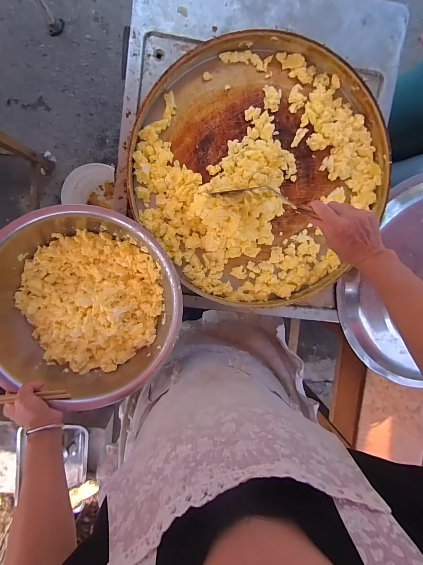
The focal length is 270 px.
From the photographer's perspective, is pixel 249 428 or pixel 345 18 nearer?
pixel 249 428

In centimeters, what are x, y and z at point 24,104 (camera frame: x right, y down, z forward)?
(-81.4, -77.1, 108.4)

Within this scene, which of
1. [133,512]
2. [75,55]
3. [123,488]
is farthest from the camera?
[75,55]

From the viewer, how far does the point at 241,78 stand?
1.849ft

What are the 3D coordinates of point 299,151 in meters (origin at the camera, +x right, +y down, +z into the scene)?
(0.192, -0.293, 0.607)

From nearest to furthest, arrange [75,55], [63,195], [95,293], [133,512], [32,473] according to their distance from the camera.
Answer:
[133,512] → [32,473] → [95,293] → [63,195] → [75,55]

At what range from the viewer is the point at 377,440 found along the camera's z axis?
782 millimetres

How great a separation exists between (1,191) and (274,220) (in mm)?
1204

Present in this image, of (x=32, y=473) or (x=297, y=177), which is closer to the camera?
(x=32, y=473)

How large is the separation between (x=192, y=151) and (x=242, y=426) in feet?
1.72

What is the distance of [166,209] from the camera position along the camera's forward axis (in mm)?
574

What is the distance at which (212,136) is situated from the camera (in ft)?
1.89

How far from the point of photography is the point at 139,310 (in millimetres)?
608

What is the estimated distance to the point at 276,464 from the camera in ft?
0.75

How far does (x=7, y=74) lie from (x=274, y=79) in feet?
3.82

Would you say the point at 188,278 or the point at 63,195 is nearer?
the point at 188,278

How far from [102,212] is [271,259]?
37.8 centimetres

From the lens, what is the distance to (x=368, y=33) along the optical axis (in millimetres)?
612

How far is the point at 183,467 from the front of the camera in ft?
0.80

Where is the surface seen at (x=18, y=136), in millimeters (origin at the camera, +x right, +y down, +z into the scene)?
(-852, -646, 1107)

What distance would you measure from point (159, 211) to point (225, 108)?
260 millimetres

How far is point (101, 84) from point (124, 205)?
905 mm

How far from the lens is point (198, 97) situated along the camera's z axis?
0.56 metres
